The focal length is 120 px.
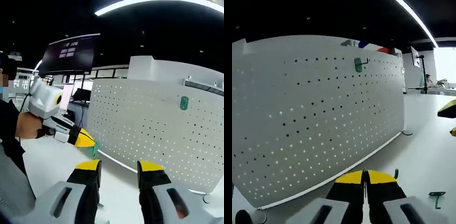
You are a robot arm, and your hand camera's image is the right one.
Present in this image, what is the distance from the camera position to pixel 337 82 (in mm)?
291

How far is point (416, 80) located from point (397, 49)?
168.0cm

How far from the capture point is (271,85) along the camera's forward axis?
0.20 meters

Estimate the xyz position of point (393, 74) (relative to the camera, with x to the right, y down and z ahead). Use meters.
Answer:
(0.201, -0.160, 0.429)

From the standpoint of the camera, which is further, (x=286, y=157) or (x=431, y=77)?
(x=431, y=77)

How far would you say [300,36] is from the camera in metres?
2.32

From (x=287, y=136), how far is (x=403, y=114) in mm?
506

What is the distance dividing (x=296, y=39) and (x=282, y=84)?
114.88 inches

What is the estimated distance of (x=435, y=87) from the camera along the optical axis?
2605 mm

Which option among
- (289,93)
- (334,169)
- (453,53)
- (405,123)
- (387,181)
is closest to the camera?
(387,181)

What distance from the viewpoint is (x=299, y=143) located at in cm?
24.9

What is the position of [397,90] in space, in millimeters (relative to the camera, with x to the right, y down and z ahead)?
(226, -95, 454)

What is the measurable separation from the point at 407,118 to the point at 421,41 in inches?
192.67

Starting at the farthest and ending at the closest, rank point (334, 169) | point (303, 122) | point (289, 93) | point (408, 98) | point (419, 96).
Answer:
point (419, 96) → point (408, 98) → point (334, 169) → point (303, 122) → point (289, 93)

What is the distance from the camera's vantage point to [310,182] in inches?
10.62

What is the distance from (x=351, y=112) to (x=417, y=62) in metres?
2.13

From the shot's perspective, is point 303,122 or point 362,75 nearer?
point 303,122

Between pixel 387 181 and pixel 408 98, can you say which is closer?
pixel 387 181

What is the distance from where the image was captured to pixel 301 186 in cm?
25.4

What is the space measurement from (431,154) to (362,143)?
0.840 feet

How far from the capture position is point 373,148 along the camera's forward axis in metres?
0.40

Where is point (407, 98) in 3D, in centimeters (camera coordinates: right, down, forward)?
(88.2, -20.3, 142.4)

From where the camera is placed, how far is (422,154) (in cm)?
31.8
